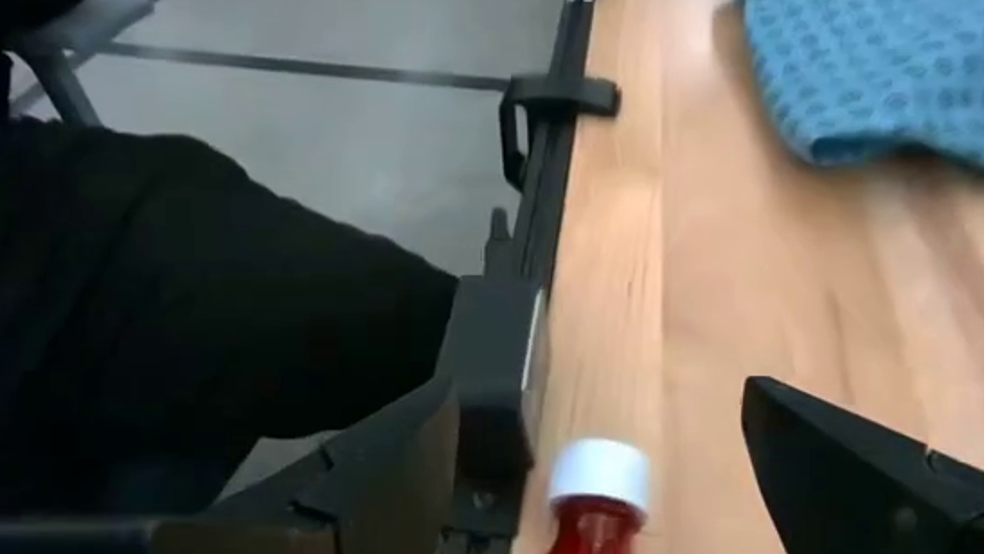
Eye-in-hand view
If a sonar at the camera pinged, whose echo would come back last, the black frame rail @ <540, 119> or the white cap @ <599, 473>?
The black frame rail.
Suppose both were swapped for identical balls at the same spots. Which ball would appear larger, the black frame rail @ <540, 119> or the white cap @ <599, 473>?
The white cap.
